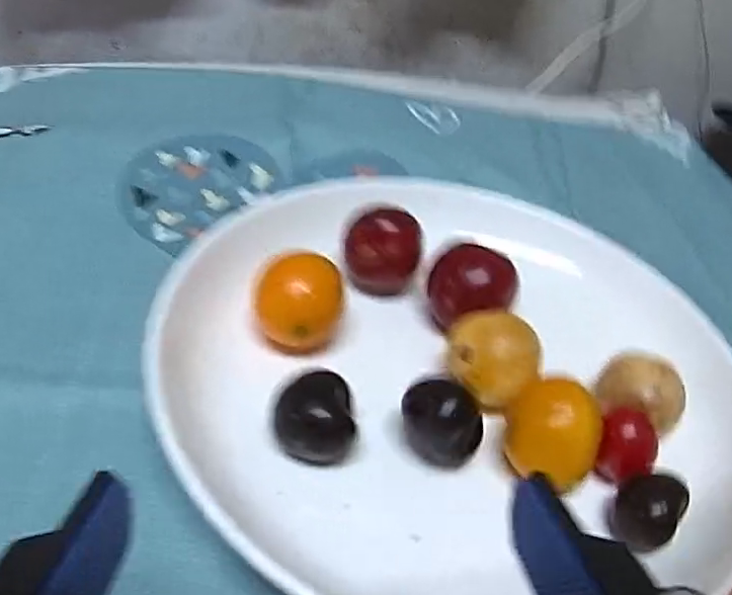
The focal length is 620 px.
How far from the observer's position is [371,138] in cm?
43.8

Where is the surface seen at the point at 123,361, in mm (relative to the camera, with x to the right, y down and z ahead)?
(-97, 25, 234)

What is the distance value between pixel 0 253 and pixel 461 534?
247 mm

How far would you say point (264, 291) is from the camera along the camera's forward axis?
0.239 m

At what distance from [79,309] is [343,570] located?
161mm

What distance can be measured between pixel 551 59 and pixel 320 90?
2.393ft

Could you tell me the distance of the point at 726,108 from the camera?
1089mm

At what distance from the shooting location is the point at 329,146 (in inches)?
16.17

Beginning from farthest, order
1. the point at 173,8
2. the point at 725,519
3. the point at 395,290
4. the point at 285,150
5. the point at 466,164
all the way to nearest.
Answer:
the point at 173,8 → the point at 466,164 → the point at 285,150 → the point at 395,290 → the point at 725,519

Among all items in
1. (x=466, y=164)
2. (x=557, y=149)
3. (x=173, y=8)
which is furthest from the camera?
(x=173, y=8)

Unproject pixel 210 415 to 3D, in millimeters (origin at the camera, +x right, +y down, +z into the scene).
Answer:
(-53, 40, 206)

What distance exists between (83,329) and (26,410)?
0.160 ft

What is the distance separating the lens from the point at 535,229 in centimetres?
32.7

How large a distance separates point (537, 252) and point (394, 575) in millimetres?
198

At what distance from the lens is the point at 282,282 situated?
0.780ft

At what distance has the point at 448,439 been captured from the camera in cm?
20.6

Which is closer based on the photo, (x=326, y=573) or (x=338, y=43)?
(x=326, y=573)

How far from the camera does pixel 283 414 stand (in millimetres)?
201

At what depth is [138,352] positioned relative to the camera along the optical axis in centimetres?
24.0

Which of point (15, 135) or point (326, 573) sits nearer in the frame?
point (326, 573)

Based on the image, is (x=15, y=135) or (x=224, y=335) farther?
(x=15, y=135)

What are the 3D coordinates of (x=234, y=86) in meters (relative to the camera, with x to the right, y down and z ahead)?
(-0.103, -0.170, 0.470)

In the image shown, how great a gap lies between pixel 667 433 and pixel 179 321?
20.3cm
